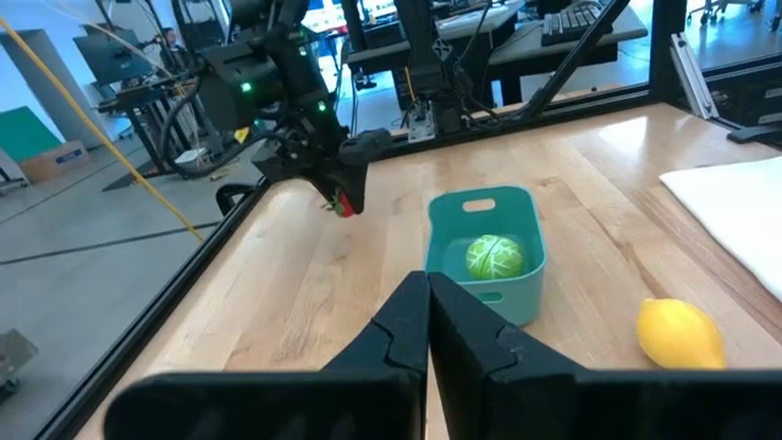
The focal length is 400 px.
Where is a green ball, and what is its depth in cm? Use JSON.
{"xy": [495, 260], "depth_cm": 34.1}
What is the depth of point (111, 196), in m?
4.252
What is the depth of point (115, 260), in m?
2.822
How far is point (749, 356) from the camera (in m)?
0.254
